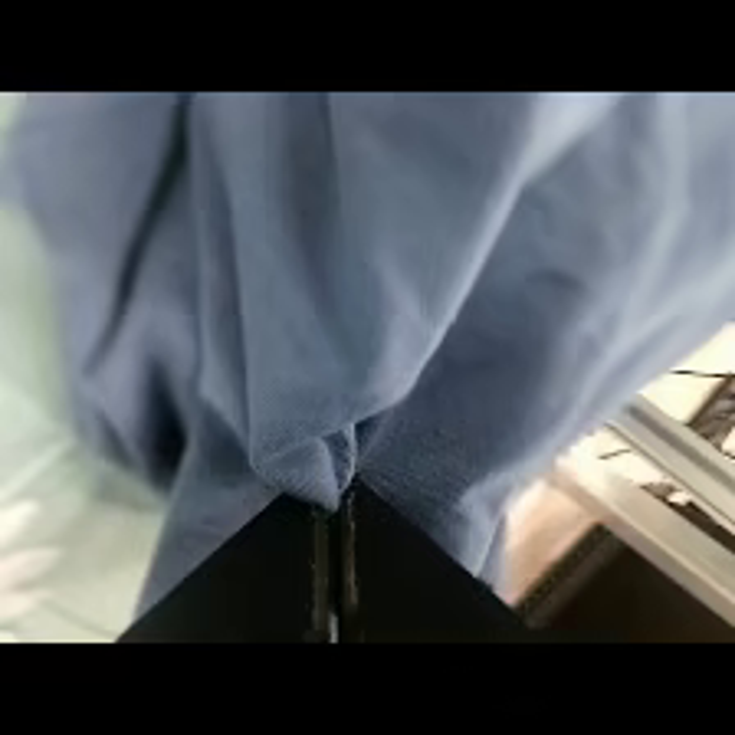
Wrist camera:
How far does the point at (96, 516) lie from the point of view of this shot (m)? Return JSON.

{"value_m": 0.233}

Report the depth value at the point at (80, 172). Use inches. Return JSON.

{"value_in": 6.1}

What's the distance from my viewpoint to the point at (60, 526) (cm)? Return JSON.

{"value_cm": 22.5}

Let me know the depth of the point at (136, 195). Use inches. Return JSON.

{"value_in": 6.5}

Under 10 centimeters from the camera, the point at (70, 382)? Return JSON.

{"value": false}

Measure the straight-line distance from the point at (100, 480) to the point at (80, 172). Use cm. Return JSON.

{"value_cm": 9.9}

